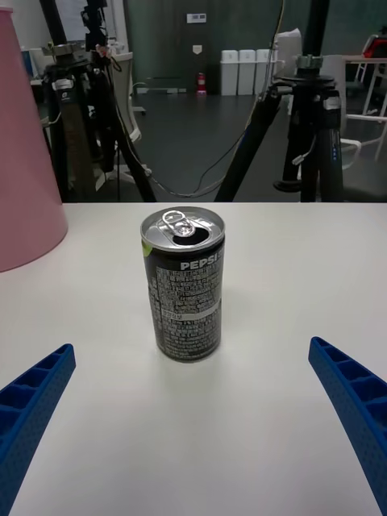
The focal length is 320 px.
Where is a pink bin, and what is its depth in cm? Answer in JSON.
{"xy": [22, 162], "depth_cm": 29.8}
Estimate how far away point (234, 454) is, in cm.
18.3
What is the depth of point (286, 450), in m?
0.184
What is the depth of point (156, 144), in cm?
348.4
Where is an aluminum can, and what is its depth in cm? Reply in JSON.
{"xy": [184, 294], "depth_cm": 19.5}
